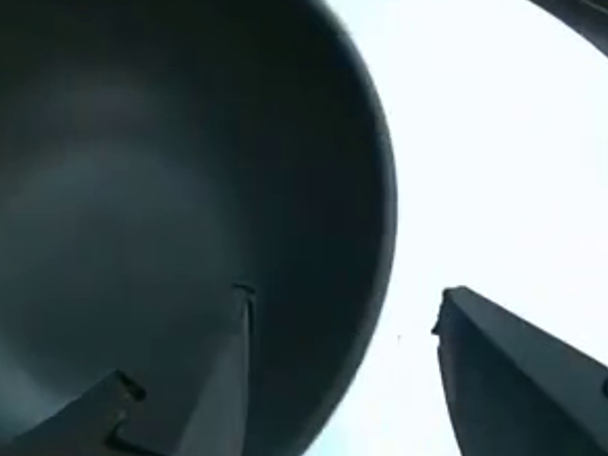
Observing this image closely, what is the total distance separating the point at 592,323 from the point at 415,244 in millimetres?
56

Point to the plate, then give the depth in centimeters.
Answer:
(548, 148), 21.4 centimeters

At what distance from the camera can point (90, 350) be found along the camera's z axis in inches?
6.97

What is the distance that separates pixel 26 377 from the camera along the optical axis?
0.568 feet

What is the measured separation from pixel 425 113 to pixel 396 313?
0.218ft

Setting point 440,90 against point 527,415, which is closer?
point 527,415

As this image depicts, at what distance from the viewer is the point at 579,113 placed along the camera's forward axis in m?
0.212

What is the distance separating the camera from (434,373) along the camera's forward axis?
0.201 meters

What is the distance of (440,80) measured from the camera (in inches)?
8.74

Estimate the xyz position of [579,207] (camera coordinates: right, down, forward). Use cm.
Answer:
(8.5, -0.7, 20.9)

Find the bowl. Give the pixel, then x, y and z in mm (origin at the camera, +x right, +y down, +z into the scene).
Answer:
(7, 190), at (-81, -10, 183)

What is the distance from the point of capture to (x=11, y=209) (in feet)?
0.599

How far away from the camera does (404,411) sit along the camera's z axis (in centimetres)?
19.9

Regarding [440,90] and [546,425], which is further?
[440,90]

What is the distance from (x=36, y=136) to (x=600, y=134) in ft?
0.550

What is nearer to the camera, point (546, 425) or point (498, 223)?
point (546, 425)

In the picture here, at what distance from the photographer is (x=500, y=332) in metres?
0.086

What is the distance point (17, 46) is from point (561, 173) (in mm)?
162

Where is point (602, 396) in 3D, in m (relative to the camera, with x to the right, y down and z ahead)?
(0.030, 0.017, 0.068)
